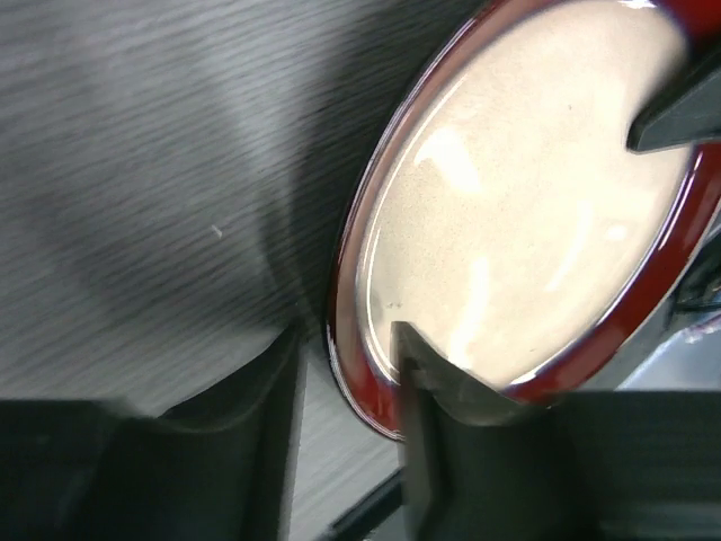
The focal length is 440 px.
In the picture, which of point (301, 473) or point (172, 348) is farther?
point (301, 473)

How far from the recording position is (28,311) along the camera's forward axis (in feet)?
0.33

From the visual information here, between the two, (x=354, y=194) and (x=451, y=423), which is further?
(x=354, y=194)

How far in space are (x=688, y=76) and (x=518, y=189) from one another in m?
0.07

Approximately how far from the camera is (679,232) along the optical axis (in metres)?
0.22

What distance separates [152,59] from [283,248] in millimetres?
60

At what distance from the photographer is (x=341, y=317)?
13.8cm

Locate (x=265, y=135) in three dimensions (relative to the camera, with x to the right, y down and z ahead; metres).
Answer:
(-0.025, -0.036, 0.117)

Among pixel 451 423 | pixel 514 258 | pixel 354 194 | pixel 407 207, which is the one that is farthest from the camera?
pixel 514 258

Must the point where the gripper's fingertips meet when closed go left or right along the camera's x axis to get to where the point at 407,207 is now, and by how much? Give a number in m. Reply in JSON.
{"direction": "right", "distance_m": 0.018}

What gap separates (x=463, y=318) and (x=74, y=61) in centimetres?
15.4

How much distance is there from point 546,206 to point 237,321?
0.13m

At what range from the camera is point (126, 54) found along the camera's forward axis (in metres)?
0.09

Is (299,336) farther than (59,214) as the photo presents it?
Yes

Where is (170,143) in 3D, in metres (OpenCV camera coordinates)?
(-0.045, -0.031, 0.104)

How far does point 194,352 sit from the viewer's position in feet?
0.43

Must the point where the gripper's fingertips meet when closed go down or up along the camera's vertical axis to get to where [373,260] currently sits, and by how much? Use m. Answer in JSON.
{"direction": "up", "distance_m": 0.022}

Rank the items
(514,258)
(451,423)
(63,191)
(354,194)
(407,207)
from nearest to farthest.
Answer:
(451,423) < (63,191) < (354,194) < (407,207) < (514,258)

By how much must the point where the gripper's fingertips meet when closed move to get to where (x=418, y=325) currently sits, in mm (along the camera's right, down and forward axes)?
(26, 2, 26)

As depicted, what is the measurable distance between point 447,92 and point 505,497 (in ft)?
0.36

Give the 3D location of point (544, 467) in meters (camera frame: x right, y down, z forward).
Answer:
(0.018, 0.019, 0.043)

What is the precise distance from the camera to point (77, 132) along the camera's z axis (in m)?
0.09

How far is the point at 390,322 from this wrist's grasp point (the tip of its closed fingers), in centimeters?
2.1

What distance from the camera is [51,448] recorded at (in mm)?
32

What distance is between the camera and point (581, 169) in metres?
0.17

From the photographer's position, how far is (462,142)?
14.0 cm

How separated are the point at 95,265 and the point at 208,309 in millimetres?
33
